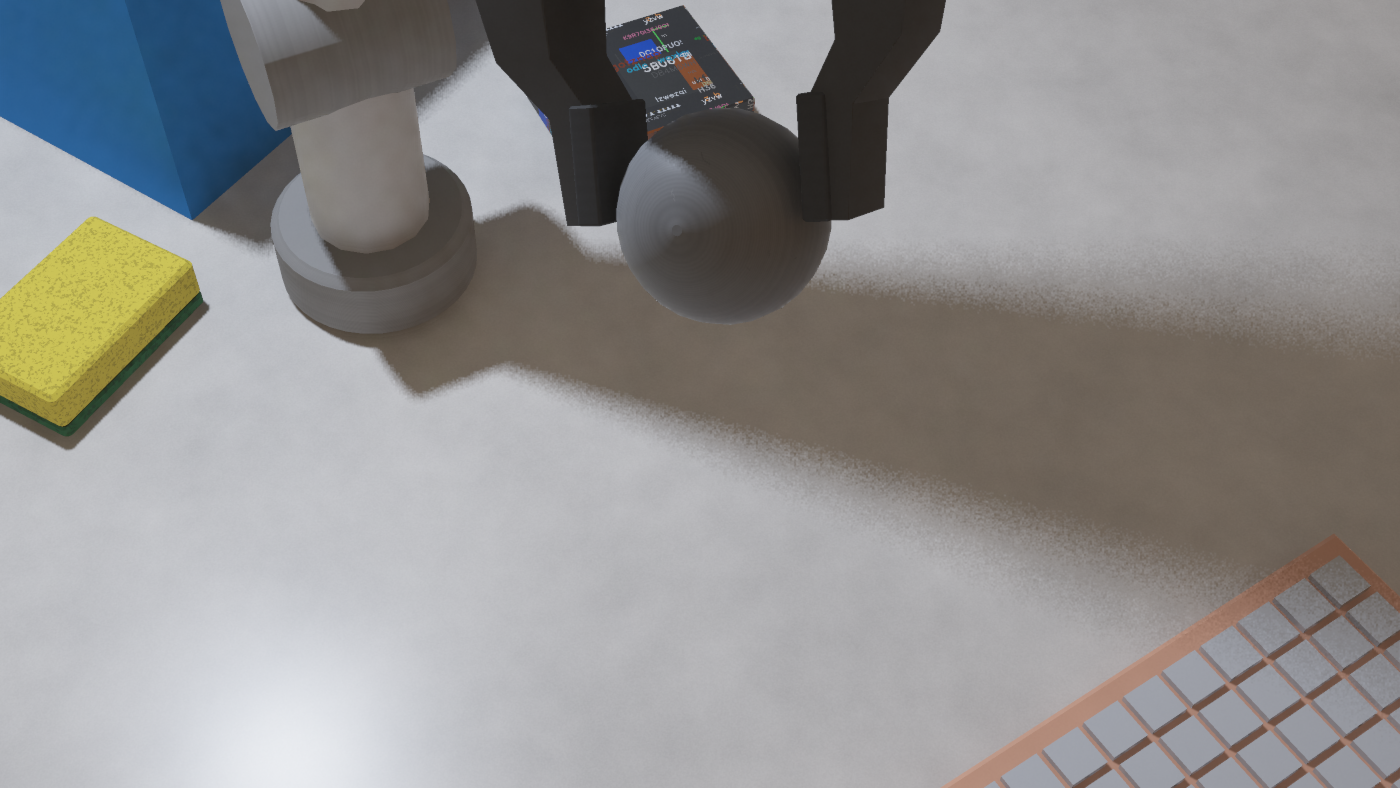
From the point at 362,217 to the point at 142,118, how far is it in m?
0.12

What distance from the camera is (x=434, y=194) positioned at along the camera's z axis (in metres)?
0.71

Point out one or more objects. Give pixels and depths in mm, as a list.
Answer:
- ball [719,217]: 308 mm

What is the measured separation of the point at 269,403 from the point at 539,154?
18.1 centimetres

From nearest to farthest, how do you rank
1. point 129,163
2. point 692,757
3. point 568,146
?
1. point 568,146
2. point 692,757
3. point 129,163

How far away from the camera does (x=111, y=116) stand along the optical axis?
0.72 m

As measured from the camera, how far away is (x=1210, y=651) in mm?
605

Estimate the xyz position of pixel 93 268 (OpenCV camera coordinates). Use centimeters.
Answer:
(-25.3, -5.2, 69.0)

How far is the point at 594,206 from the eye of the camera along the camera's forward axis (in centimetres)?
32.8

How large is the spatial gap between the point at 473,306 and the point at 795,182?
16.56 inches

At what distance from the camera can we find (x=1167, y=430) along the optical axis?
688 mm

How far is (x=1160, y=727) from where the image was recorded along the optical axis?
0.59m

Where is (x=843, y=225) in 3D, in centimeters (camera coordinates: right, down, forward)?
(6.5, -7.7, 75.4)

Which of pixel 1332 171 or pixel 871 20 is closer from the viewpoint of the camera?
pixel 871 20

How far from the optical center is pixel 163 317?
69.2 cm

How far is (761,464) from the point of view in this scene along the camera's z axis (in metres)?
0.67

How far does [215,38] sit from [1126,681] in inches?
17.82

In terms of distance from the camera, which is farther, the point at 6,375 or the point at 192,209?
the point at 192,209
